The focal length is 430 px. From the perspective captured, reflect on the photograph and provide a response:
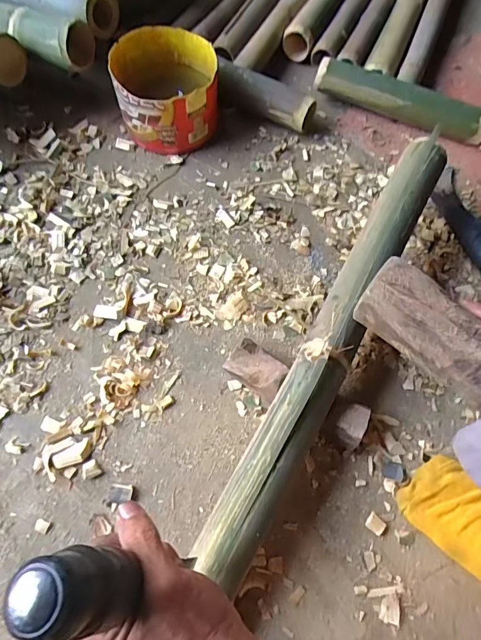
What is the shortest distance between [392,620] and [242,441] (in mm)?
216

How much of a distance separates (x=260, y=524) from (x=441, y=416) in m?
0.246

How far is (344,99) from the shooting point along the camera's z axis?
2.200 ft

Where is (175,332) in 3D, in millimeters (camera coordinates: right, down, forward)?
(-80, 15, 520)

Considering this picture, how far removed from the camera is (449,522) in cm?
41.4

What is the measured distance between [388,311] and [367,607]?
28.6 cm

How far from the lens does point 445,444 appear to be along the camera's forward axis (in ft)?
1.552

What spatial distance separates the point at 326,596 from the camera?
0.410 metres

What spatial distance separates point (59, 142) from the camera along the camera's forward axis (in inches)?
24.75

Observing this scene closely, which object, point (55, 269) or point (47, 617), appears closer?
point (47, 617)

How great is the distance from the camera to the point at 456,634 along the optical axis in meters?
0.402

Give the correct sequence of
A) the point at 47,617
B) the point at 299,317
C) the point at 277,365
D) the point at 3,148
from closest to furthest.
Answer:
the point at 47,617, the point at 277,365, the point at 299,317, the point at 3,148

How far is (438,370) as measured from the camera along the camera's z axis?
1.189 feet

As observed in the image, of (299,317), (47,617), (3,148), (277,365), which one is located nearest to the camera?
(47,617)

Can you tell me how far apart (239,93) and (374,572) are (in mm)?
657

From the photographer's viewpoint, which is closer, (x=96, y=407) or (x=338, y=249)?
(x=96, y=407)

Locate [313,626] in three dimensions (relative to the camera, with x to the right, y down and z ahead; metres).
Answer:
(0.068, 0.288, 0.399)

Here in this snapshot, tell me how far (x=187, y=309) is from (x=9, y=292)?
0.726 ft

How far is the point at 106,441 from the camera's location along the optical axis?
0.459m

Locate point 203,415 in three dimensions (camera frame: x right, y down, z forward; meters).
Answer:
(-0.041, 0.107, 0.479)

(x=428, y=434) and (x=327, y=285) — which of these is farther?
(x=327, y=285)

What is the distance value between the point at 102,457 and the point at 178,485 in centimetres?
8.6

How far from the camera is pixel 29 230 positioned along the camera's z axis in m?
0.564
